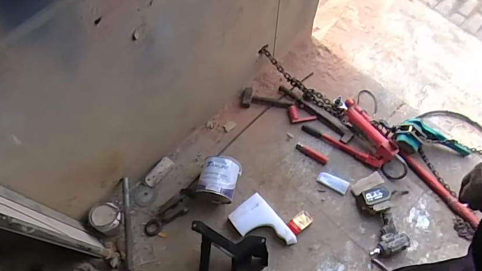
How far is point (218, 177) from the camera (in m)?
1.361
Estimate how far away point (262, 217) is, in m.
1.371
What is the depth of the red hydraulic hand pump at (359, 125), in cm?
153.6
